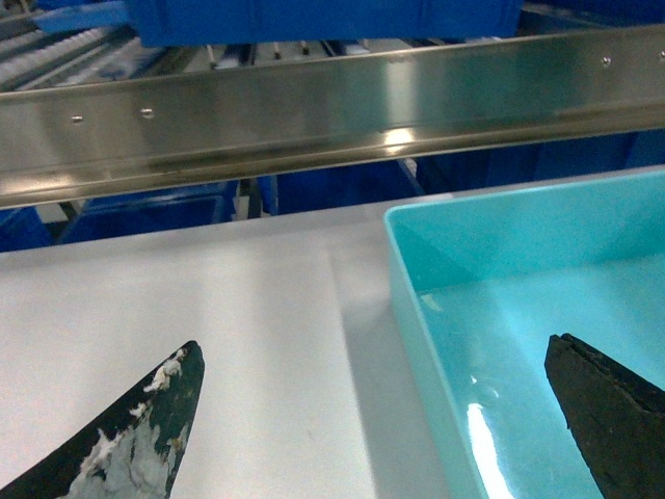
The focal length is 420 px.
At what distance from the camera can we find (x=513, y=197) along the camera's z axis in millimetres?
338

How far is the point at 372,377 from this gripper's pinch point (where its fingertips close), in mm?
246

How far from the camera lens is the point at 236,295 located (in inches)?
16.13

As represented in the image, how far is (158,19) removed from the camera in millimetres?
480

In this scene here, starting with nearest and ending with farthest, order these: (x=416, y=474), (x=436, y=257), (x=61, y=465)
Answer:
(x=61, y=465) < (x=416, y=474) < (x=436, y=257)

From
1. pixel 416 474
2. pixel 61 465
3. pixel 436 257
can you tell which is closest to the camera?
pixel 61 465

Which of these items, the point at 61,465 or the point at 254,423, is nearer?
the point at 61,465

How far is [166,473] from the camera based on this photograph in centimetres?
8.2

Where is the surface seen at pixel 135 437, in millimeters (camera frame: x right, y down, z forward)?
(-35, 31, 71)

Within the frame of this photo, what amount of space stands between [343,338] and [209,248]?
0.638 ft

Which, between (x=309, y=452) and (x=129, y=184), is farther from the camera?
(x=129, y=184)

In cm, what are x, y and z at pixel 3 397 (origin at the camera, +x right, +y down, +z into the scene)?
(-28.1, 11.6, 34.7)

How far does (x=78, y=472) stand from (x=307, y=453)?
0.26 metres

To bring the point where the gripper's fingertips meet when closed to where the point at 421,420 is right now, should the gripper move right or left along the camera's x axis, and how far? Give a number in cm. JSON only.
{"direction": "right", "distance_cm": 4.9}

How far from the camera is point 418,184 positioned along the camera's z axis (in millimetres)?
1069

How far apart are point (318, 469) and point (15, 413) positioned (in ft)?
0.83

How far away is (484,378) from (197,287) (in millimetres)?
281

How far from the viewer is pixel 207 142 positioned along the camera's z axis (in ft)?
1.30

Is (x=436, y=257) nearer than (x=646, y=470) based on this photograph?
No

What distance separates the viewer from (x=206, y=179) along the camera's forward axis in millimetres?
421

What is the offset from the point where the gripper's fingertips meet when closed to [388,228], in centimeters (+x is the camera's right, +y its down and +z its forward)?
(2.5, -4.5, 21.1)

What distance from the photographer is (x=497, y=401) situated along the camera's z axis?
0.31m

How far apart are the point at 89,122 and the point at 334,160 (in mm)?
224

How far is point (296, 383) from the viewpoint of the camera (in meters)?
0.34

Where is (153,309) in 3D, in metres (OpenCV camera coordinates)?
(-0.183, 0.050, 0.405)

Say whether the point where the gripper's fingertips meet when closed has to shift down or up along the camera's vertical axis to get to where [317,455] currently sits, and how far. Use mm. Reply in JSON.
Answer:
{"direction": "down", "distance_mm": 116}

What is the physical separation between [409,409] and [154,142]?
32.6 centimetres
